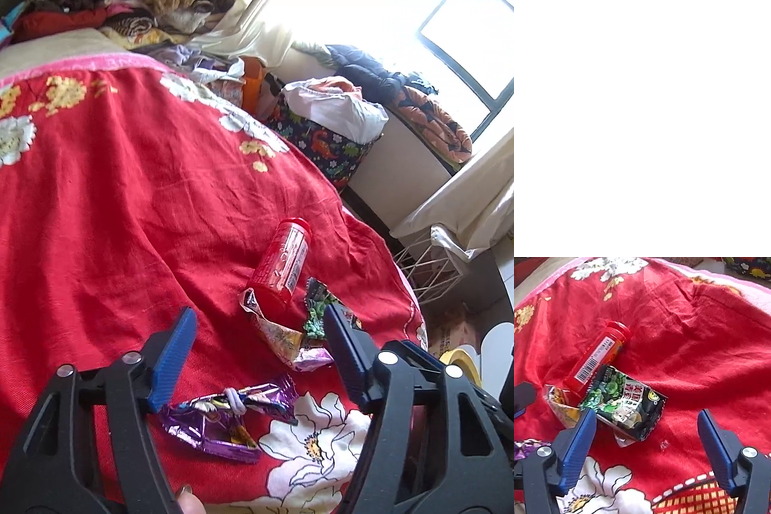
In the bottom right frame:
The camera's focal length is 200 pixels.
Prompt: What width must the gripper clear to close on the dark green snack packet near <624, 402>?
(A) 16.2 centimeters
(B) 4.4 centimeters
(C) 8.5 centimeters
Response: (B)

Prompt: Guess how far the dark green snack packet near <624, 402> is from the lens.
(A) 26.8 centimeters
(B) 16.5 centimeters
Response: (B)

